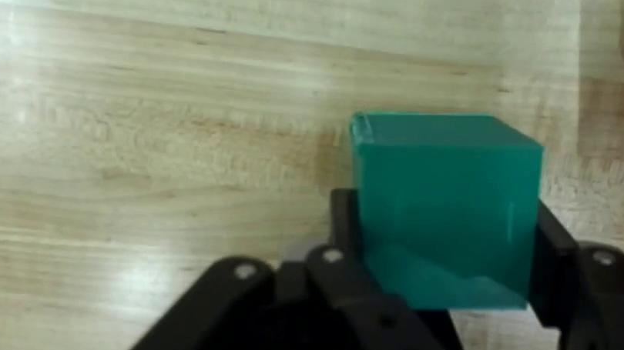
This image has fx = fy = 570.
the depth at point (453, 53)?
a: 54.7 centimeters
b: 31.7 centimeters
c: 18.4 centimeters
c: 18.4 centimeters
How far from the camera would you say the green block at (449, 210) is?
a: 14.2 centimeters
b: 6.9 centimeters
a: 14.2 centimeters
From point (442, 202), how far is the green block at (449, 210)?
0.3 centimeters
